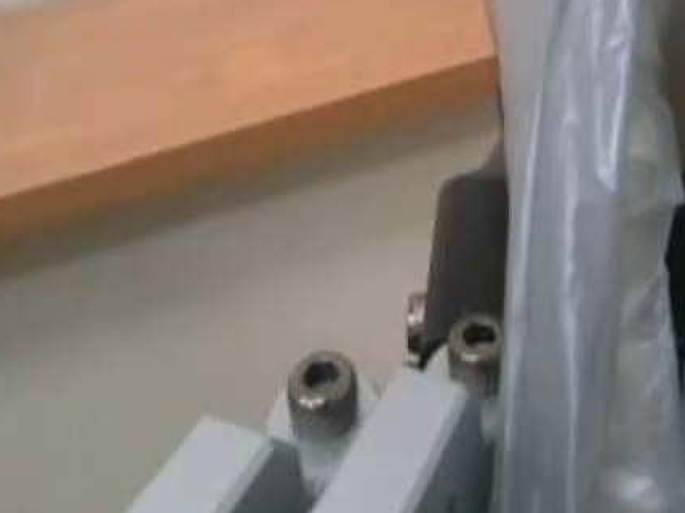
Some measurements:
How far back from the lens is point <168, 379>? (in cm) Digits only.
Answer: 36.7
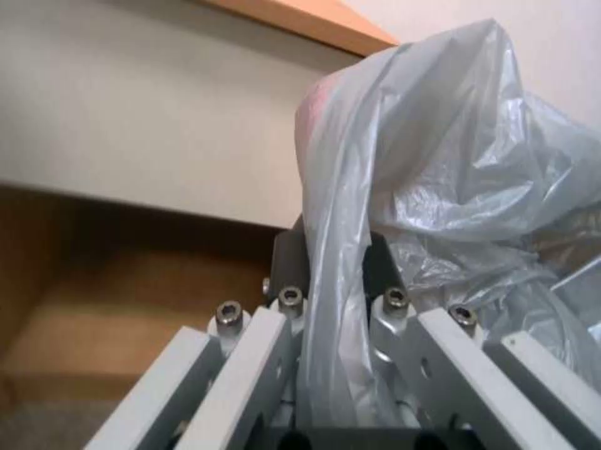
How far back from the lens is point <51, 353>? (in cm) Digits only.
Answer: 38.6
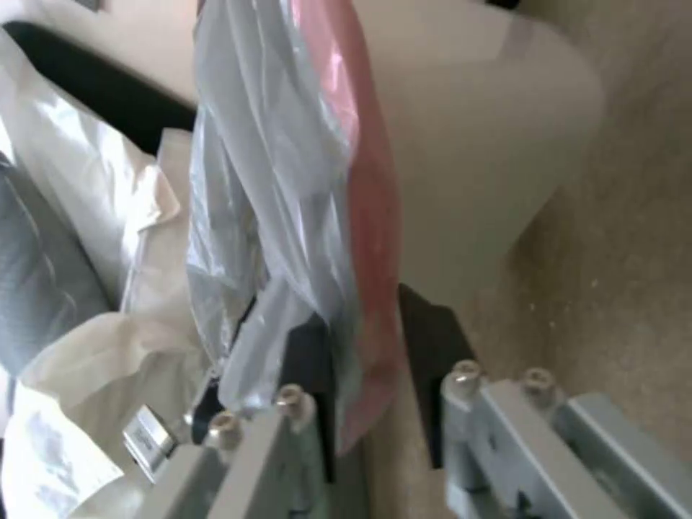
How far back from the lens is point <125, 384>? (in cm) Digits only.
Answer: 46.9
